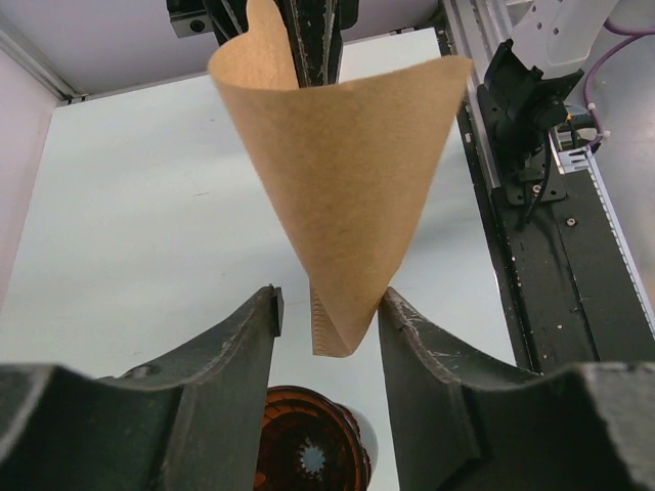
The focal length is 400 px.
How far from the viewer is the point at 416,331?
3.94 inches

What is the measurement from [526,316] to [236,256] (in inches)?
14.65

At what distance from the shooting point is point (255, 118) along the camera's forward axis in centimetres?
8.6

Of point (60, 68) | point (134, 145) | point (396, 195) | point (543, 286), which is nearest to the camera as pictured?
point (396, 195)

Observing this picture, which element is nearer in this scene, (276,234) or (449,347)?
(449,347)

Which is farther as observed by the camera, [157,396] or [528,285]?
[528,285]

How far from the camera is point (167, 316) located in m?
0.53

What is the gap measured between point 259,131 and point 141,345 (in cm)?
51.8

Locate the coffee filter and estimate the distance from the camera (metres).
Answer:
(348,184), 0.096 metres

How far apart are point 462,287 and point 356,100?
43.4 centimetres

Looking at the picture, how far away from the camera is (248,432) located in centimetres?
9.9

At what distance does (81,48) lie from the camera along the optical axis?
2.358 ft

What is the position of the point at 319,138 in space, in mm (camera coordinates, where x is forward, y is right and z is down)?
(86, -2, -24)

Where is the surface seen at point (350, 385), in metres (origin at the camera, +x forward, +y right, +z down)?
(0.459, 0.023, 0.157)

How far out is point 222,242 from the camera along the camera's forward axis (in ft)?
1.85

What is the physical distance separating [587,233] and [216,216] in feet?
1.60

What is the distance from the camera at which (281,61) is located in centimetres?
12.5

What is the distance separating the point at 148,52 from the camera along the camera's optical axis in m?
0.73
